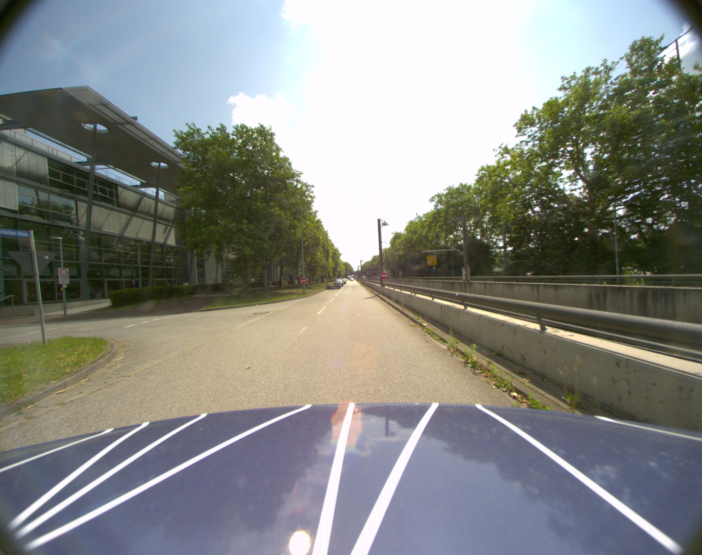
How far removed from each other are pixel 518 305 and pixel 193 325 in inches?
710

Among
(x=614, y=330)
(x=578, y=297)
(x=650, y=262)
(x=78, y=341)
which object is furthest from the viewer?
(x=650, y=262)

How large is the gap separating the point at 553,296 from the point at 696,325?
17.4 feet

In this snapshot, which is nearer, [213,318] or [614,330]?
[614,330]

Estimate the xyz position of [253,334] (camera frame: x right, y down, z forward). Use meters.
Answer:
(-3.19, 1.73, 7.96)

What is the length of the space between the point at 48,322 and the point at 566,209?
43504 mm

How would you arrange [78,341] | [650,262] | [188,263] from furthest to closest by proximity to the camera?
[188,263]
[650,262]
[78,341]

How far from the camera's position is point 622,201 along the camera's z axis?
16302 mm

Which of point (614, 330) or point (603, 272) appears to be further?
point (603, 272)

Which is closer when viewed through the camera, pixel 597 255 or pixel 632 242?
pixel 632 242

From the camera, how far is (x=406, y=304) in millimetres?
11505

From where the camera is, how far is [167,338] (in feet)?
27.3

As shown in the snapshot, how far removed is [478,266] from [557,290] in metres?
31.9

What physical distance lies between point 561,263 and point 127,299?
135 feet

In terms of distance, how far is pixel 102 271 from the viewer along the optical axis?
104 feet

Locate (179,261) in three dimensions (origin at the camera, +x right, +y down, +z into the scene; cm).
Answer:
(-3359, -358, 4793)

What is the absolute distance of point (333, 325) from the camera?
899cm

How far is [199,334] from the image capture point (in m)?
8.58

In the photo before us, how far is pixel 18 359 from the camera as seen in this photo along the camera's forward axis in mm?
6053

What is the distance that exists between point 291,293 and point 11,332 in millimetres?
18447

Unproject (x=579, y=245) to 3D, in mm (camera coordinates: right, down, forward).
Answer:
(21732, -3315, 23587)

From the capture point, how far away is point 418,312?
9.45 metres

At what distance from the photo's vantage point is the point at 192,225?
22439 millimetres
